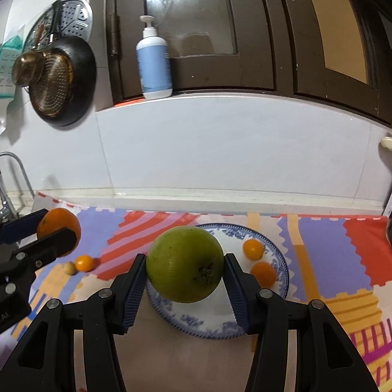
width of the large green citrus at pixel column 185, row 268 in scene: 46 mm
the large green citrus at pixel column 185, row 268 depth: 95 mm
